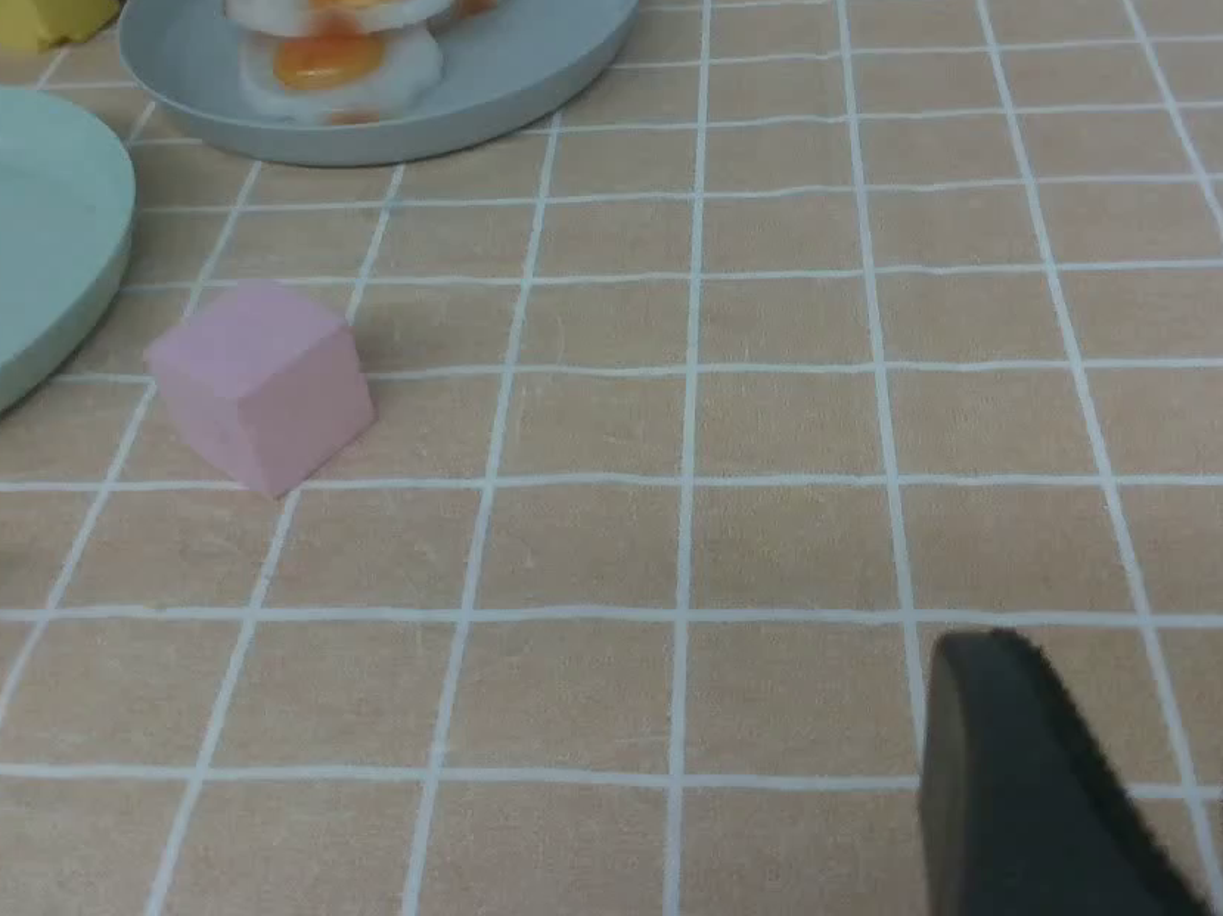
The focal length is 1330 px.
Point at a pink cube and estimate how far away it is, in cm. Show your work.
Position in the image: (255, 365)
Endpoints: (211, 303), (322, 463)
Span in pixels = √((322 − 211)² + (463 − 303)²) = 195 px
Real span ≈ 4.7 cm
Depth = focal length × real span ÷ span in pixels = 1330 × 4.7 ÷ 195 = 32.1 cm
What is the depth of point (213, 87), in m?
0.462
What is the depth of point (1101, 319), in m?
0.344
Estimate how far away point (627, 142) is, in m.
0.428
